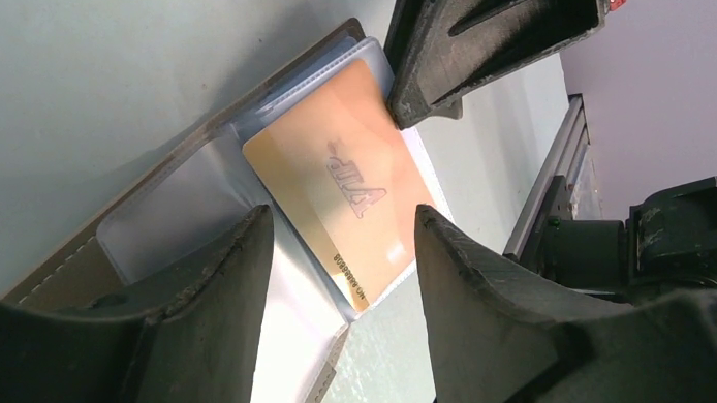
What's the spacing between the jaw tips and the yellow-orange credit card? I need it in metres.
Around 0.021 m, I'd say.

